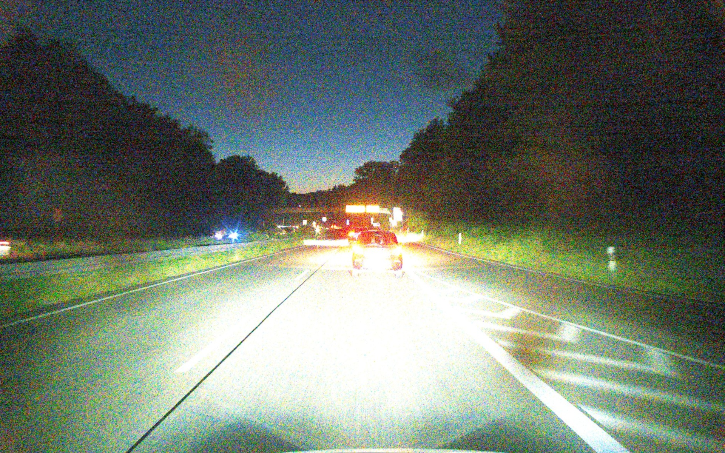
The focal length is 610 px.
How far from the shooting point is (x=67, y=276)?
12.8m

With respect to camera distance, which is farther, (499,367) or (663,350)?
(663,350)

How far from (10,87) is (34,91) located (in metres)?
1.86

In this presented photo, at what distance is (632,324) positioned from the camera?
34.3 feet

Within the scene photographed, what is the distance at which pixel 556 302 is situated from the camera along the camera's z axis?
44.2ft

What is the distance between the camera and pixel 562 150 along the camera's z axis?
84.7ft

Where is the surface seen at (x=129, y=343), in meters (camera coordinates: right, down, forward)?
(-3.17, 1.53, 8.10)

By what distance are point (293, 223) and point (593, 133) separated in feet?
198

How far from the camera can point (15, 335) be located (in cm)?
870

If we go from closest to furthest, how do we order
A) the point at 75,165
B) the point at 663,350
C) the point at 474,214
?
the point at 663,350 → the point at 474,214 → the point at 75,165

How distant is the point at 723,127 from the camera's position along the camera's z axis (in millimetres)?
17551

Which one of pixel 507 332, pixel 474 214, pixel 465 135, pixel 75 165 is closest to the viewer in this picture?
pixel 507 332

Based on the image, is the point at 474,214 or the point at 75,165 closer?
the point at 474,214

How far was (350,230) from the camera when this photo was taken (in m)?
48.4

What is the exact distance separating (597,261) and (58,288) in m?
15.9

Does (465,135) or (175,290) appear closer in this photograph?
(175,290)

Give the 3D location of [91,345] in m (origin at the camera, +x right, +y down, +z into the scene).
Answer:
(-3.62, 1.53, 7.99)

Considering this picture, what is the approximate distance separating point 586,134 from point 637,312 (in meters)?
14.0

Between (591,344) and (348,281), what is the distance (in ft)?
34.3

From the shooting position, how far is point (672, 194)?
21879 mm

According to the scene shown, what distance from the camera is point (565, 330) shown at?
9616 mm

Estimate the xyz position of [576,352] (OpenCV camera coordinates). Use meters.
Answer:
(2.68, 1.59, 7.86)

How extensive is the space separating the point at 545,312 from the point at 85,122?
5584 cm
